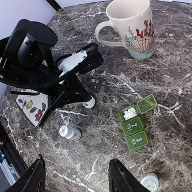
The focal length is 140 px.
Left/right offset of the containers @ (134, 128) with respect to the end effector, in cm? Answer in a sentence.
I need to move sideways to line up with the containers @ (134, 128), and the move is 10.9 cm to the right.
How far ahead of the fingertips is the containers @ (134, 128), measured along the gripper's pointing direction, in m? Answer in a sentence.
The approach depth from the fingertips to the containers @ (134, 128) is about 0.129 m.
